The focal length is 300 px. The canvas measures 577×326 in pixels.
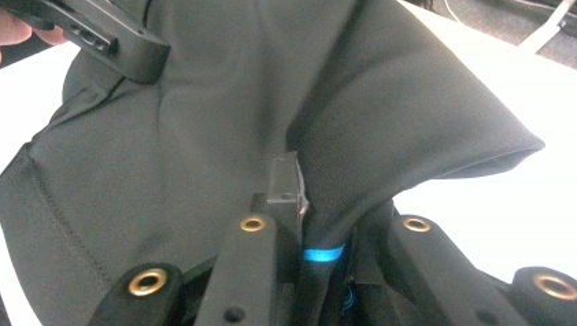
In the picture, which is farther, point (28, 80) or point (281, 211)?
point (28, 80)

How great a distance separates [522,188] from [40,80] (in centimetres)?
54.3

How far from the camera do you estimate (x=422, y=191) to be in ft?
0.848

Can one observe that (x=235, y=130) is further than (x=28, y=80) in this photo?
No

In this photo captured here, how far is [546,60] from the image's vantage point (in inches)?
15.22

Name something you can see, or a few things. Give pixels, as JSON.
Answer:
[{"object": "cloth", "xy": [340, 136]}]

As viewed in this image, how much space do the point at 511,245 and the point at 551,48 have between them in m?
1.556

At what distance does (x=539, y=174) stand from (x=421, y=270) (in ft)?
0.955

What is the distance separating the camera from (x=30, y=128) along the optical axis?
32.5 centimetres

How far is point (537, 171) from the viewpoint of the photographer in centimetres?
26.6

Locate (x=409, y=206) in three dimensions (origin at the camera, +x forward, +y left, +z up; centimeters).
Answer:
(25.1, -10.2, -3.6)

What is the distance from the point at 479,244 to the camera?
23.1 cm

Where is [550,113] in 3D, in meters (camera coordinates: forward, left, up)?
(0.310, -0.274, 0.052)

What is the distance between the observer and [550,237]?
23.2 cm

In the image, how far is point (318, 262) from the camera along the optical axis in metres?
0.075

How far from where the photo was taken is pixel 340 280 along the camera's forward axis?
0.075 m

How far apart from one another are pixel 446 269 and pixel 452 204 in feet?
0.739

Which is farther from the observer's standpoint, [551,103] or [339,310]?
[551,103]
